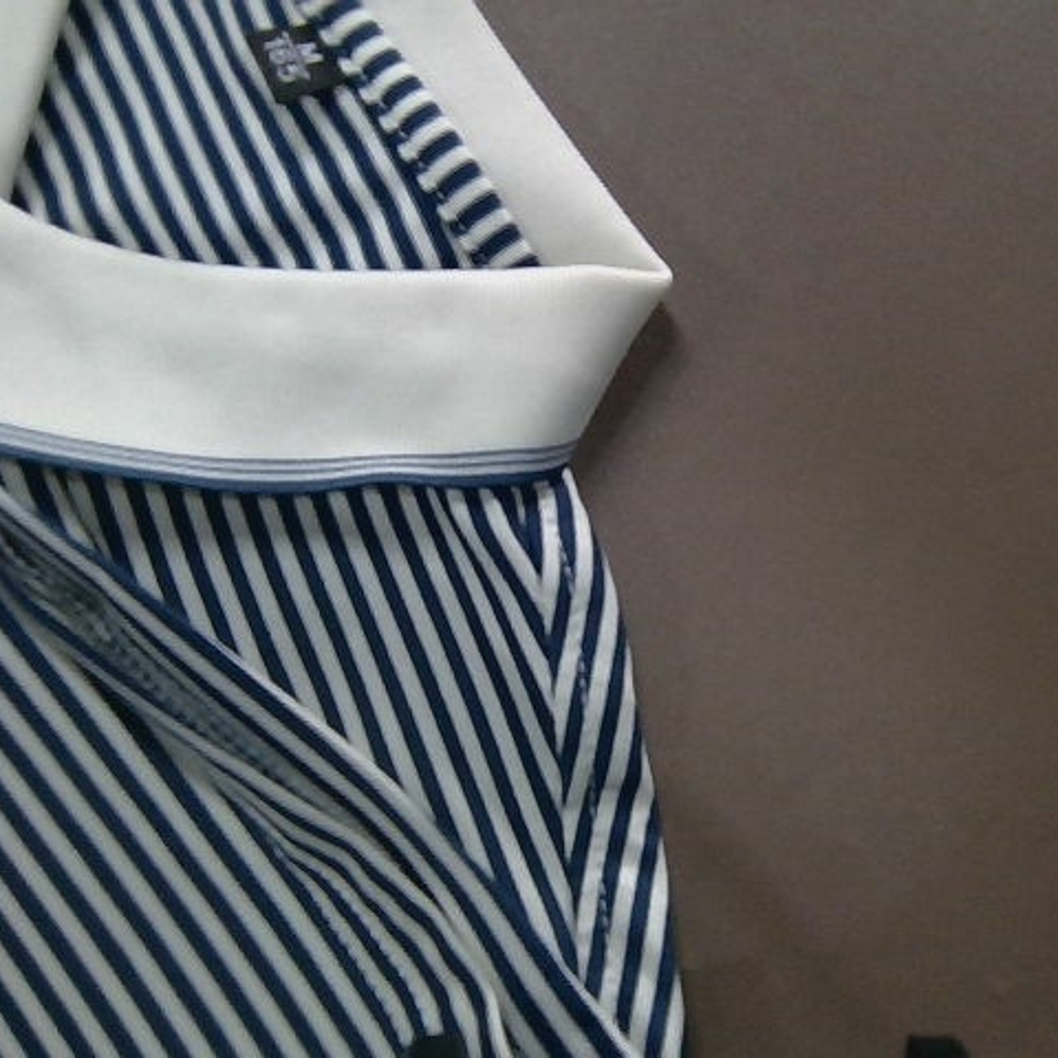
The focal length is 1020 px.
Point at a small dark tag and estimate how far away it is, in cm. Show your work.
Pixel: (298, 67)
Edge pixels: (262, 73), (322, 46)
Size in the image = √((322 − 262)² + (73 − 46)²) = 66 px
Real size ≈ 1.3 cm
Depth = focal length × real size ÷ size in the image = 1020 × 1.3 ÷ 66 = 20.1 cm
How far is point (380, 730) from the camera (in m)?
0.181
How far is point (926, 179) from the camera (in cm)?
20.6
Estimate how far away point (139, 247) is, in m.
0.193
